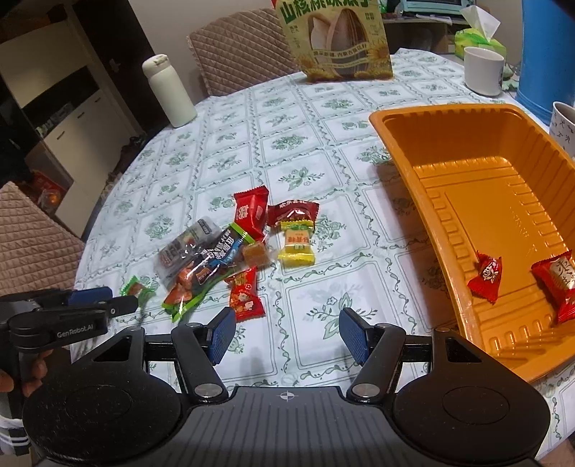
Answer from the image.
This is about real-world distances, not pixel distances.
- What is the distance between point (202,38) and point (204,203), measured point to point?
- The distance is about 1016 mm.
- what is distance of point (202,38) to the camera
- It's 849 mm away.
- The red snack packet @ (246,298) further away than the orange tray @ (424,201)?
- Yes.
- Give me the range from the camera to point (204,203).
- Its depth is about 339 mm.
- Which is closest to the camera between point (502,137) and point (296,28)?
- Point (502,137) is nearer.
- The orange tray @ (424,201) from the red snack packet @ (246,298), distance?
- Estimated: 160 mm.
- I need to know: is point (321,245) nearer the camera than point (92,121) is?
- Yes.
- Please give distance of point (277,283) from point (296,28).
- ~475 mm
